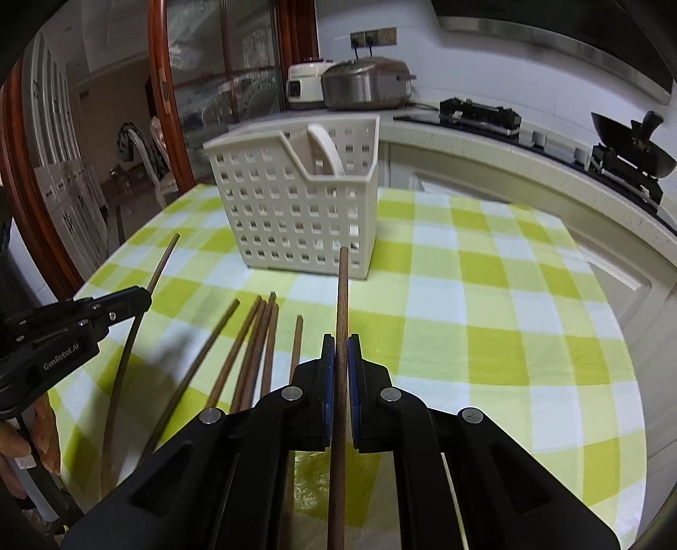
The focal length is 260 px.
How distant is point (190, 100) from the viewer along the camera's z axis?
32.50 inches

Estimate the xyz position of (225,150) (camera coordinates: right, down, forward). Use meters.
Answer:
(-0.099, -0.113, 0.191)

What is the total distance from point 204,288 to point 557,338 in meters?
0.376

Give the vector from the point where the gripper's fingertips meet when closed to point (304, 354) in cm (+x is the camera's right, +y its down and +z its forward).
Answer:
(-3.0, 2.3, 7.3)

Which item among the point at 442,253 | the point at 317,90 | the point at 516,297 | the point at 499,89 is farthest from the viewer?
the point at 317,90

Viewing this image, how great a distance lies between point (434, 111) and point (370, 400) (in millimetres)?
1004

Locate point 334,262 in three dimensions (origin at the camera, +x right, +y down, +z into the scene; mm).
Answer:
(-6, -17, 253)

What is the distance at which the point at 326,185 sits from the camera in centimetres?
19.8

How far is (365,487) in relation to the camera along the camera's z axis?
123 mm

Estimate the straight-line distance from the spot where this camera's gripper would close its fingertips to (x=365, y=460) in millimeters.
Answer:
80

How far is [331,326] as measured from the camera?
0.729 ft

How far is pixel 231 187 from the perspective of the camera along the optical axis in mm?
218

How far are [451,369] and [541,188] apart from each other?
39.6 cm

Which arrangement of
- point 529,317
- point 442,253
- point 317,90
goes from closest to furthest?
point 529,317
point 442,253
point 317,90

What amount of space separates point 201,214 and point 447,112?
656 millimetres

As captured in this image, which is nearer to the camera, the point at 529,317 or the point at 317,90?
the point at 529,317

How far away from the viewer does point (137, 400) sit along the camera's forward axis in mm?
163

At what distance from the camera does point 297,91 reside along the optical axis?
887 mm

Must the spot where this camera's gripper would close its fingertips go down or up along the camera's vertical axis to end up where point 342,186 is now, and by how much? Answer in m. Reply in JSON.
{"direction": "up", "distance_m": 0.110}

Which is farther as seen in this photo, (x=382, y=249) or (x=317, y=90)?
(x=317, y=90)

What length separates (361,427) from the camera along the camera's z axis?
0.225 feet

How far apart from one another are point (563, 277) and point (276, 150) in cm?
35.1

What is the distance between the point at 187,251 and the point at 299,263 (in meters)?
0.196

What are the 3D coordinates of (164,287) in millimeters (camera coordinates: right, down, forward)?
(-222, 10, 276)

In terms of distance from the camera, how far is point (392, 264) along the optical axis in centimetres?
27.9

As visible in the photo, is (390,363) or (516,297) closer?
(390,363)

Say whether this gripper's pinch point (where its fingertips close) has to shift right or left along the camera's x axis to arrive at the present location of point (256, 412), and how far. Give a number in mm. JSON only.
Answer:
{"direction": "left", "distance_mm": 26}
